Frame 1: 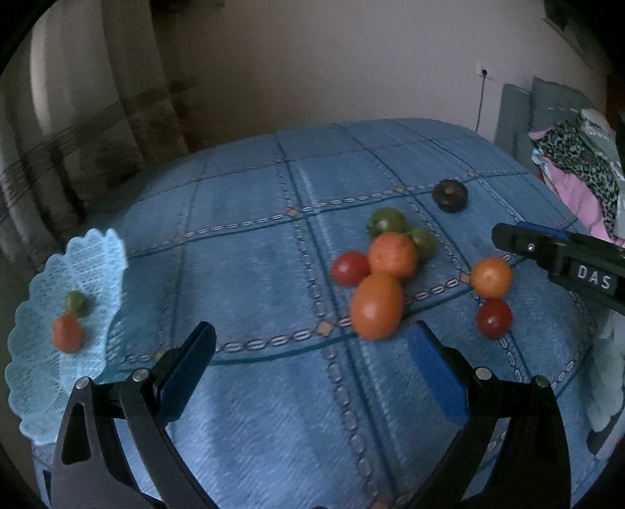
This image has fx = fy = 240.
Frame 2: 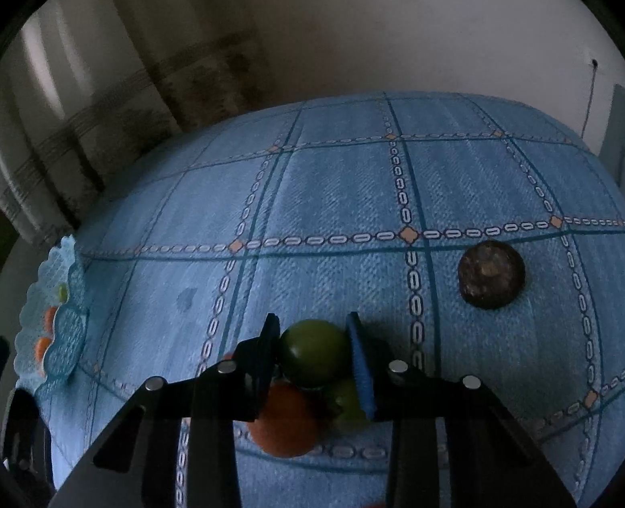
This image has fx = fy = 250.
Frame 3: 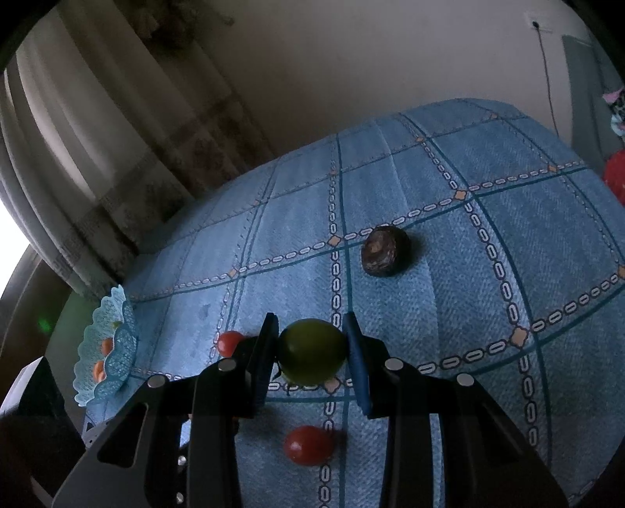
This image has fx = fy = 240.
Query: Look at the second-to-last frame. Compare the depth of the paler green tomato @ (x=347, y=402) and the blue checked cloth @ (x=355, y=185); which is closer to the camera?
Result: The paler green tomato, it seems.
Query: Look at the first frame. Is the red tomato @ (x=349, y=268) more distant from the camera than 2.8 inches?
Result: Yes.
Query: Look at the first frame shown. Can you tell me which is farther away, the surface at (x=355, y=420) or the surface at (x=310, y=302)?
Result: The surface at (x=310, y=302) is farther.
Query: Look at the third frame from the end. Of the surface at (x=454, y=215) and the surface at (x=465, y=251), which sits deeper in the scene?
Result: The surface at (x=454, y=215), it's more distant.
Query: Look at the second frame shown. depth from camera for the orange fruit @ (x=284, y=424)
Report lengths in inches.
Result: Around 3.1 inches.
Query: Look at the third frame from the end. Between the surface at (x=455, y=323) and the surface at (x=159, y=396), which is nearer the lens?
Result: The surface at (x=159, y=396) is closer.
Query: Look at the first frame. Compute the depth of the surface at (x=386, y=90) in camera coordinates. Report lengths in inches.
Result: Depth: 36.5 inches.
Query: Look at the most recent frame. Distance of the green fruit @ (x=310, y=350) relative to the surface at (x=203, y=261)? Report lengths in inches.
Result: Best guess: 10.5 inches.
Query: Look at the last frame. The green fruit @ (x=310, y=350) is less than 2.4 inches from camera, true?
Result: No.
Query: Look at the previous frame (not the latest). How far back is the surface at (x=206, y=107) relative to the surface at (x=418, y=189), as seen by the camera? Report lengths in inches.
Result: Looks like 15.5 inches.
